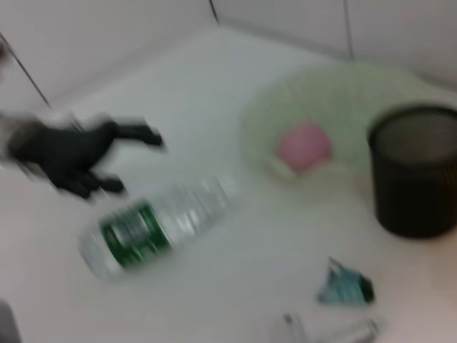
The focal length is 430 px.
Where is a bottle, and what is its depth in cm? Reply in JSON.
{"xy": [164, 221], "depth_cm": 46.1}
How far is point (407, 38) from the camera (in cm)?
56.1
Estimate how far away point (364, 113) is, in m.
0.546
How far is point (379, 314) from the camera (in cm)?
35.4
